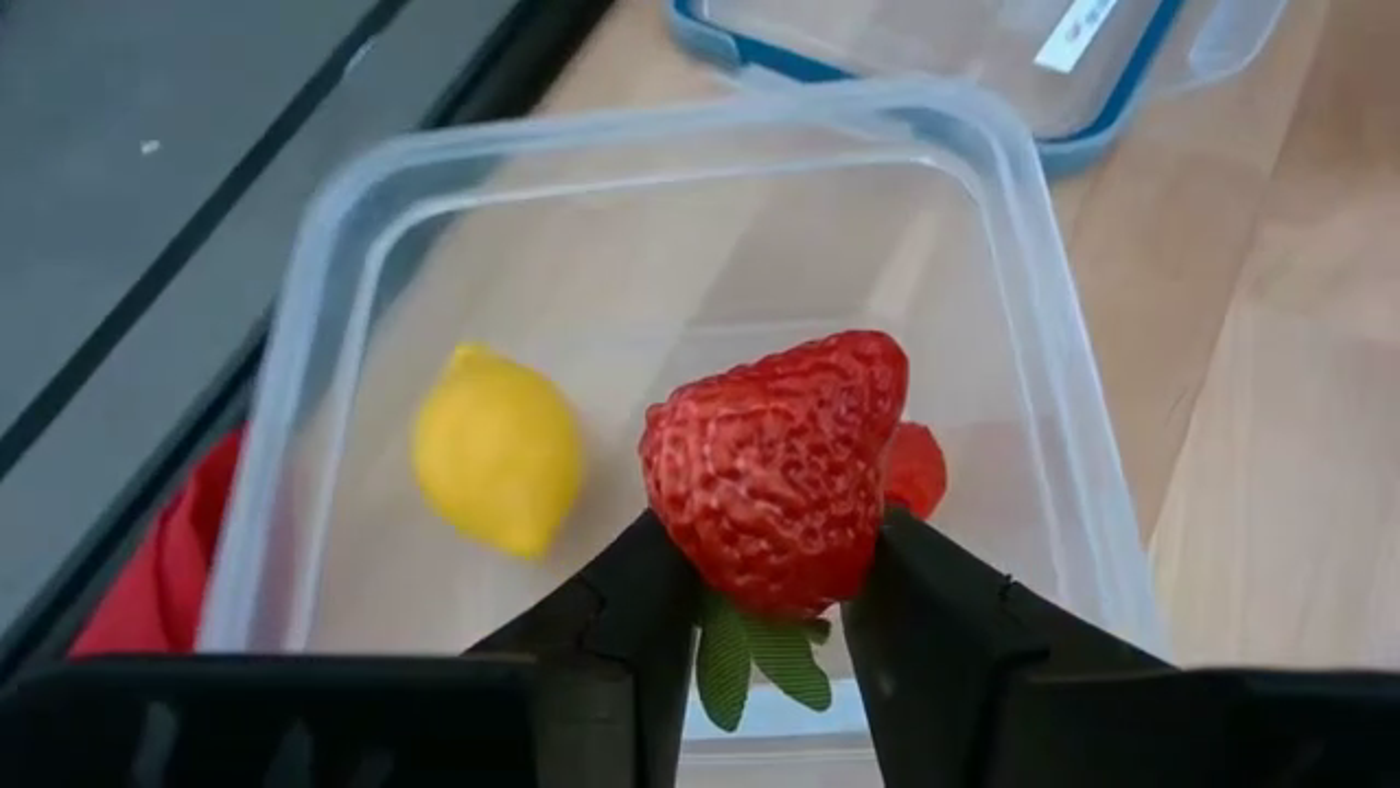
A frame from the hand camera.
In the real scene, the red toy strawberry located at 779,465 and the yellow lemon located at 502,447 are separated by one hundred ten millimetres, point to point.
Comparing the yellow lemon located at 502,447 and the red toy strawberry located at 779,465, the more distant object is the yellow lemon.
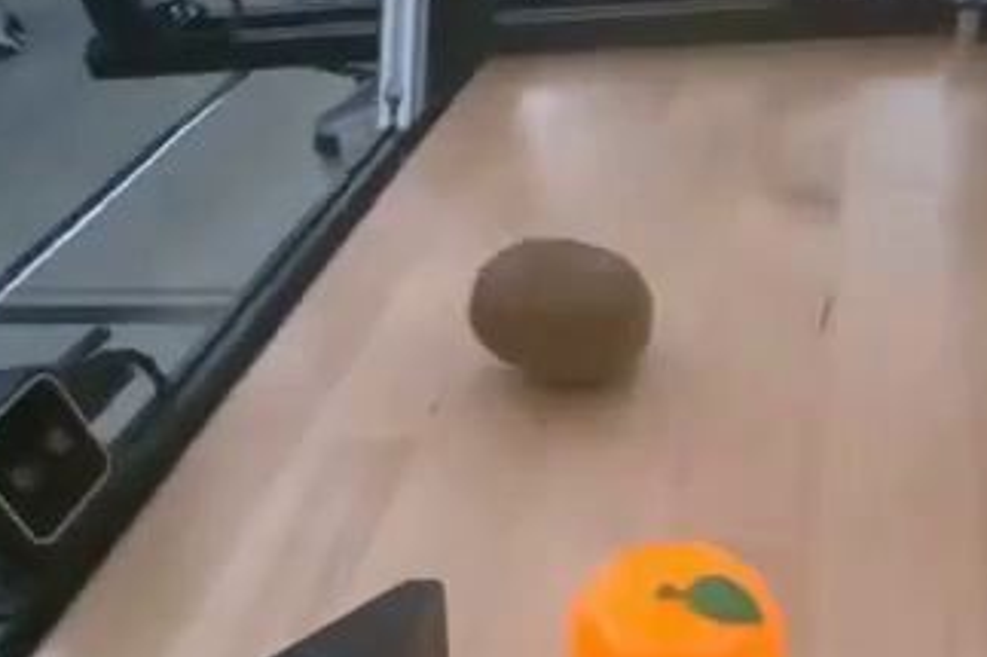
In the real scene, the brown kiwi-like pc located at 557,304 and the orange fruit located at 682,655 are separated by one hundred sixty millimetres, point to point.
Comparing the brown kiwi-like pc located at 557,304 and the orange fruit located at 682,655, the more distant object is the brown kiwi-like pc.
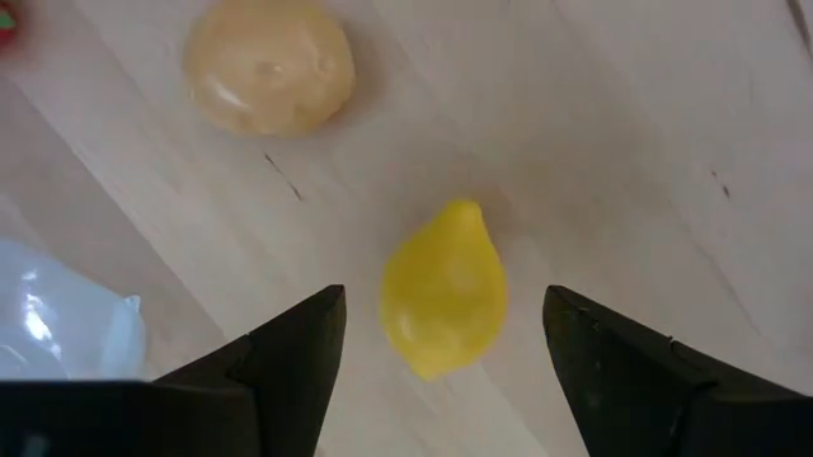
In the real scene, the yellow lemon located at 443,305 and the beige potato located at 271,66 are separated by eighty-five millimetres, point to point.
